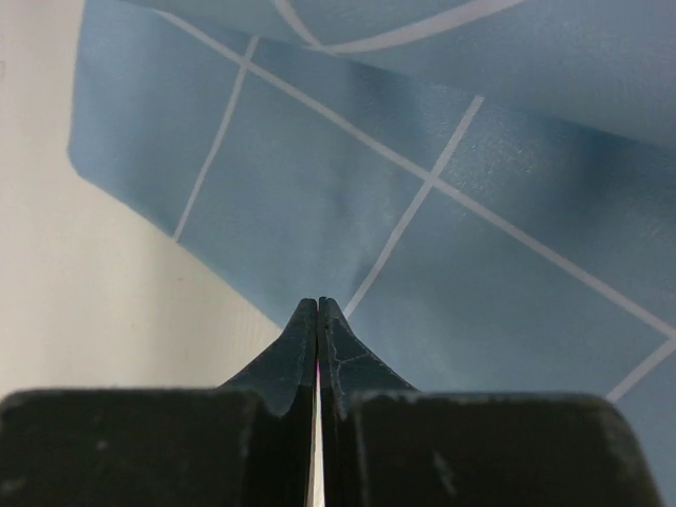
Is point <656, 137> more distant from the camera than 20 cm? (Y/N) N
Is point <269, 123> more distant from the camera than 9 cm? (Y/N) Y
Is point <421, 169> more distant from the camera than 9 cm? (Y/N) Y
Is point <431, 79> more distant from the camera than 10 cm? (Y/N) Y
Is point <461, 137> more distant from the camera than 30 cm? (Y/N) N
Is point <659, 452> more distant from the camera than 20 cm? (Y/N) N
